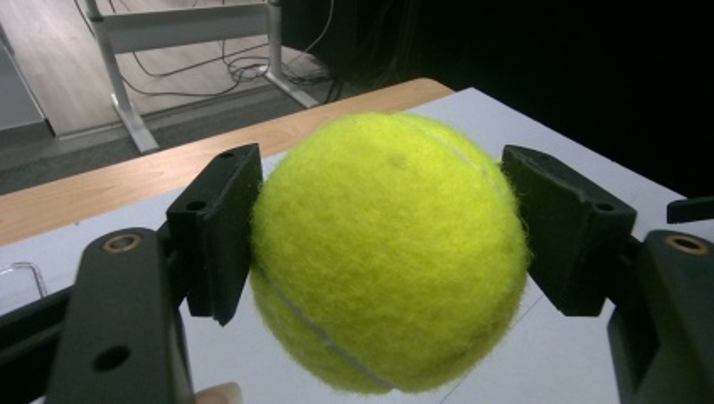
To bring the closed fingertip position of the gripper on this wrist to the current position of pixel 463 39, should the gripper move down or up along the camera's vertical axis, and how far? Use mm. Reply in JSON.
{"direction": "up", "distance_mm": 620}

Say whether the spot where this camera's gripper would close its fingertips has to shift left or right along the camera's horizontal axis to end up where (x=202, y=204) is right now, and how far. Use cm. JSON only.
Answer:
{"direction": "left", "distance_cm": 3.8}

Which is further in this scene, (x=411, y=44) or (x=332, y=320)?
(x=411, y=44)

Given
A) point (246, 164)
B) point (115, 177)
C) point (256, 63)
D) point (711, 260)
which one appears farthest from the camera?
point (256, 63)

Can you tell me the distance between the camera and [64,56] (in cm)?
202.7

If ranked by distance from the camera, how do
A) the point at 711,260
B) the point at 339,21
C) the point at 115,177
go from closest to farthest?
the point at 711,260 → the point at 115,177 → the point at 339,21

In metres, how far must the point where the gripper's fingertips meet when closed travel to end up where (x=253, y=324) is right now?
0.20

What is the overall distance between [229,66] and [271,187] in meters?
2.35

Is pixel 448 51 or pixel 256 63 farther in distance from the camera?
pixel 256 63

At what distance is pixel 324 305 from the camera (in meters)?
0.08

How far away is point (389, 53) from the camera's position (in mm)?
1767

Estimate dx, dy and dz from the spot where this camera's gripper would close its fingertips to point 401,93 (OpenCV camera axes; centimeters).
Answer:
(7.4, -18.7, 53.8)

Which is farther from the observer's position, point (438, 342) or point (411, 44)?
point (411, 44)

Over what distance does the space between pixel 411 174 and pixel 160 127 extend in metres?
1.83

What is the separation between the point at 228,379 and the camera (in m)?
0.24

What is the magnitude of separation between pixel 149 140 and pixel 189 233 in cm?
164.2

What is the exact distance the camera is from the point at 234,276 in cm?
8.7

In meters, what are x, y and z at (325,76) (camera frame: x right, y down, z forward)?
(-0.186, -0.757, 2.199)

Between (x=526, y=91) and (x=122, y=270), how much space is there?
1377mm

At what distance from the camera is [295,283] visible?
8.3 cm

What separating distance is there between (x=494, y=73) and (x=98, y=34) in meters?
1.52

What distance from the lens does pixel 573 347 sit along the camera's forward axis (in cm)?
28.9

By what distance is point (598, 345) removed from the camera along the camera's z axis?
0.963ft

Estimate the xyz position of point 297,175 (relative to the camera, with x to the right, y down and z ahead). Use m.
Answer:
(-0.014, -0.006, 0.088)

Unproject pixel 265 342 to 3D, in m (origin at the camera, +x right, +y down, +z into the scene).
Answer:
(-0.065, 0.099, 0.258)

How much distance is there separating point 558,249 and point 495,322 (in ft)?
0.07

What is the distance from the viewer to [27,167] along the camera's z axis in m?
1.34
